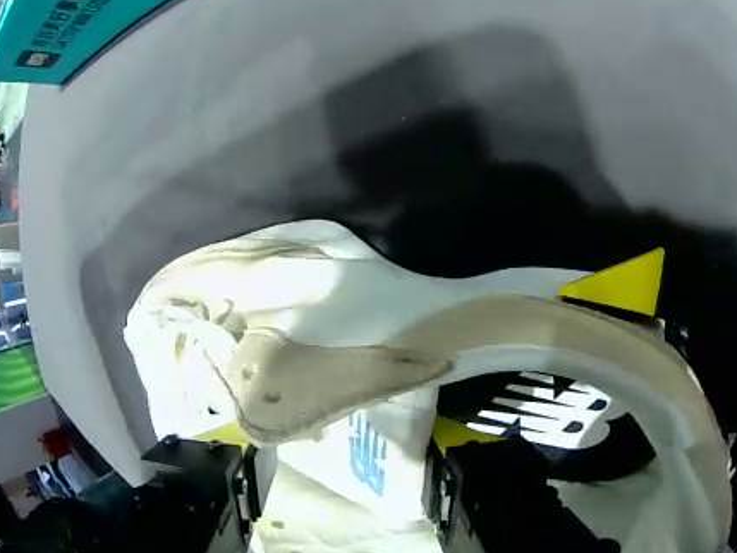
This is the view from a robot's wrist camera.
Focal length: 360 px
the dark printed insole @ column 547, row 411 further than 20 centimetres from cam
(a) Yes
(b) No
b

From the viewpoint of this shot, is the point at column 177, row 105 under 12 centimetres away?
(a) No
(b) Yes
a

Please compare the point at column 524, row 62 and the point at column 272, row 182 and say which is nearer to the camera.
(a) the point at column 524, row 62
(b) the point at column 272, row 182
a

Distance of the point at column 277, row 191 from the lens?
(a) 19.0 centimetres
(b) 9.7 centimetres
a

From the camera's point of view, is the point at column 160, row 454 more than 4.3 centimetres away?
(a) No
(b) Yes
b

